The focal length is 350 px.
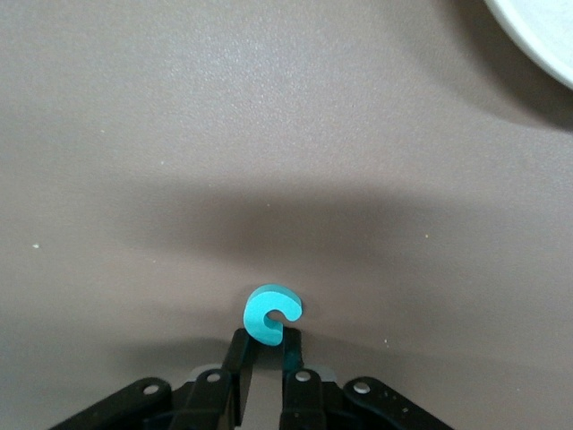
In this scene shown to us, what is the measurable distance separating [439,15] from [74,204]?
165mm

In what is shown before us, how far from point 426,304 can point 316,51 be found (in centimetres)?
11.7

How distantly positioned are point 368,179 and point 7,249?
6.20 inches

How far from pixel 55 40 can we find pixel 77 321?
11.7cm

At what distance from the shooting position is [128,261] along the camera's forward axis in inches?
5.91

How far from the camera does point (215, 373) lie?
4.68 inches

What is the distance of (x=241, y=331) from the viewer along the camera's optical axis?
156 millimetres

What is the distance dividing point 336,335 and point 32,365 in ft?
0.465

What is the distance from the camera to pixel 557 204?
146mm

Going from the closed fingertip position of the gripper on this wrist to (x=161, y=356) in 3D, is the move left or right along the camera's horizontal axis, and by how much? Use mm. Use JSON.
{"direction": "left", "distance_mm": 49}

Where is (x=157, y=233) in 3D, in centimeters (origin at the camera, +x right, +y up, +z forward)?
(-5.6, -0.6, 14.8)

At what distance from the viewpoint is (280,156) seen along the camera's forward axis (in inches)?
5.57

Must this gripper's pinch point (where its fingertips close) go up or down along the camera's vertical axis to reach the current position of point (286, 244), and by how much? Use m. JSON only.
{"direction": "up", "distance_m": 0.051}

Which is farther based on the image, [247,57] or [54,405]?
[54,405]

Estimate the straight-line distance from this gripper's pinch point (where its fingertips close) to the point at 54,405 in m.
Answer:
0.106

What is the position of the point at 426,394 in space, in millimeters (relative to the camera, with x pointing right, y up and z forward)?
(65, -84, 164)

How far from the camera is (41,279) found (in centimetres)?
15.2

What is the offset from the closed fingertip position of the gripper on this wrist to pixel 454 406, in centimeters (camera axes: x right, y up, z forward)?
(9.0, -2.8, 0.1)

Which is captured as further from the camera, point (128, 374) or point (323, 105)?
point (128, 374)

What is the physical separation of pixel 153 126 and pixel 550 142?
162mm

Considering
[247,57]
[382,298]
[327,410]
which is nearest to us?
[327,410]

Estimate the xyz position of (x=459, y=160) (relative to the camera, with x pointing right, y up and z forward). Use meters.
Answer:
(0.070, 0.024, 0.142)

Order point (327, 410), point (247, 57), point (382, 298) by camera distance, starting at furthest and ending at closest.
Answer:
point (382, 298) > point (247, 57) > point (327, 410)

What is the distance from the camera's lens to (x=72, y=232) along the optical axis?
0.484 feet

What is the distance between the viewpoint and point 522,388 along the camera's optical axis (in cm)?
16.4

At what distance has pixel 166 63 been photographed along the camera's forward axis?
134 millimetres

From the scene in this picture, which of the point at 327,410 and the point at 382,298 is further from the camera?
the point at 382,298
